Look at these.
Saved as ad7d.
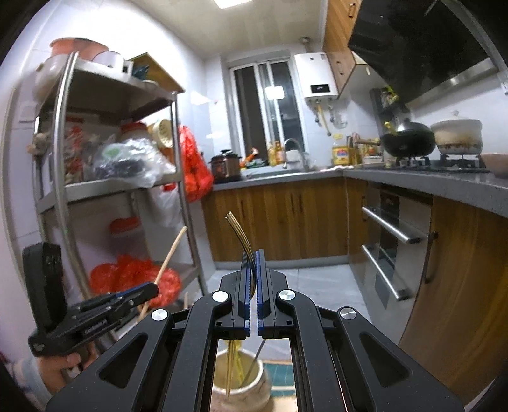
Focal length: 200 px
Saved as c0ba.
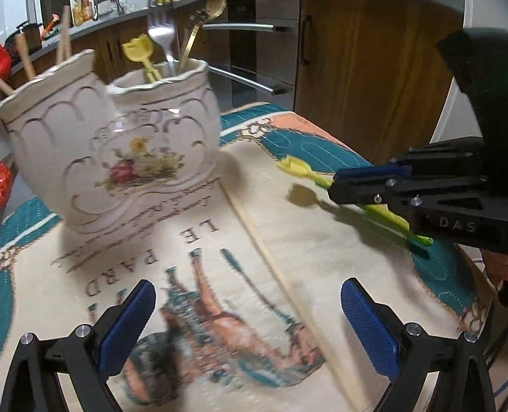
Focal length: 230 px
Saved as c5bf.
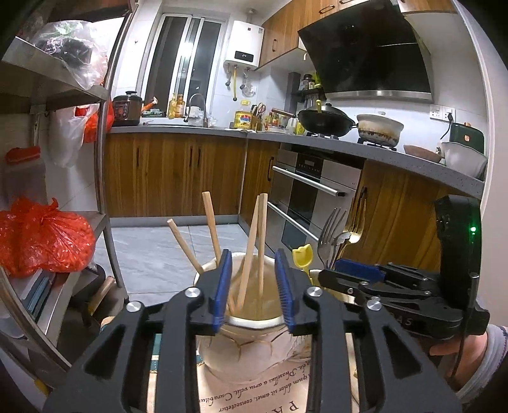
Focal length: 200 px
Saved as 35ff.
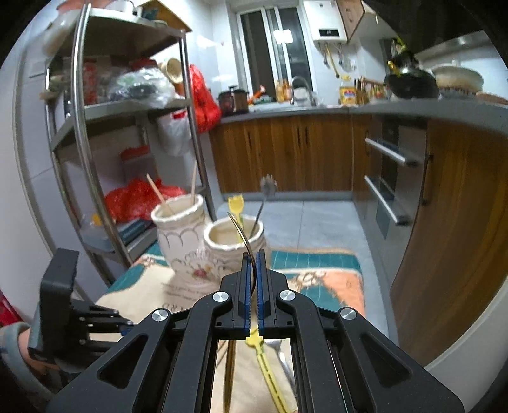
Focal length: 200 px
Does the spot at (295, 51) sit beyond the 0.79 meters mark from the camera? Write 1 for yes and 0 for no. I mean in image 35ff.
1
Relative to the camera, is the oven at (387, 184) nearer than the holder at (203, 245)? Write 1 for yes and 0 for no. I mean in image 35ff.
0
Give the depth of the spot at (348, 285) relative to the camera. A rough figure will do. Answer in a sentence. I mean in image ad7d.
The spot at (348, 285) sits 1.2 meters from the camera.
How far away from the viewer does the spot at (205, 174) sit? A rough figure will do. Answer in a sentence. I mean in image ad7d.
The camera depth at the spot at (205, 174) is 1.4 meters.
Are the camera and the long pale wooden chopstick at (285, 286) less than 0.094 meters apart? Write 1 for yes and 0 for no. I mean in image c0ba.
0
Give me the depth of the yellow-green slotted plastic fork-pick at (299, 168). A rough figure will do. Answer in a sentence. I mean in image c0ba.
The photo places the yellow-green slotted plastic fork-pick at (299, 168) at a depth of 0.2 meters.
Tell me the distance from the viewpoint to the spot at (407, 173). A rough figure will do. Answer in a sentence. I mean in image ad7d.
The depth of the spot at (407, 173) is 0.4 meters.
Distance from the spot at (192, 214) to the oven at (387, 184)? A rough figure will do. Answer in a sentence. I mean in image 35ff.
The straight-line distance between the oven at (387, 184) and the spot at (192, 214) is 0.8 meters.
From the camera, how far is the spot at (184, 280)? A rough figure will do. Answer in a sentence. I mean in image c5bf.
From where the picture was taken, the spot at (184, 280) is about 1.0 meters away.
